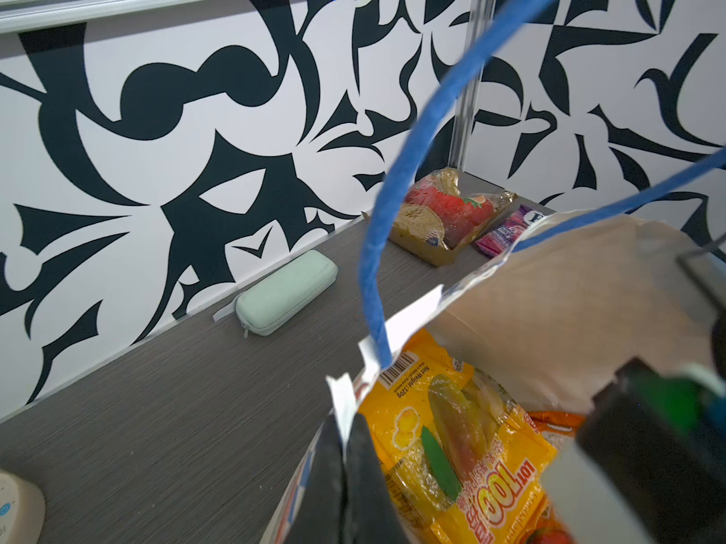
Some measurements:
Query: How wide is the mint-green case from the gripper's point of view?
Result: 7.6 cm
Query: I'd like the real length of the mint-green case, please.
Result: 17.6 cm
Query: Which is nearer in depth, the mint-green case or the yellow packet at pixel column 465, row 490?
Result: the yellow packet
